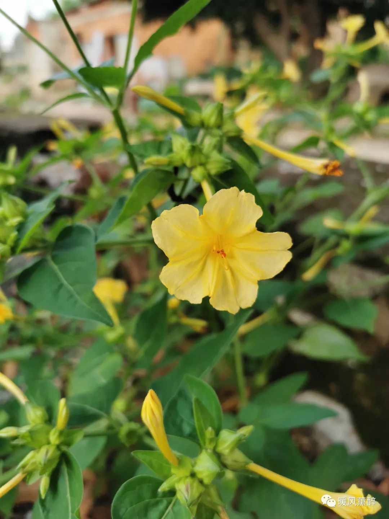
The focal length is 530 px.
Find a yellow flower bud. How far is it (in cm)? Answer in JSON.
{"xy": [157, 425], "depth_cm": 9.7}
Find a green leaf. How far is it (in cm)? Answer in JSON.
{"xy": [66, 278], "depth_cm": 11.4}
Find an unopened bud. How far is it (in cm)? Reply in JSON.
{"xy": [232, 439], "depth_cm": 10.1}
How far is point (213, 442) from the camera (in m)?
0.103
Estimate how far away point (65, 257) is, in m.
0.119
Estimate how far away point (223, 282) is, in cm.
10.8
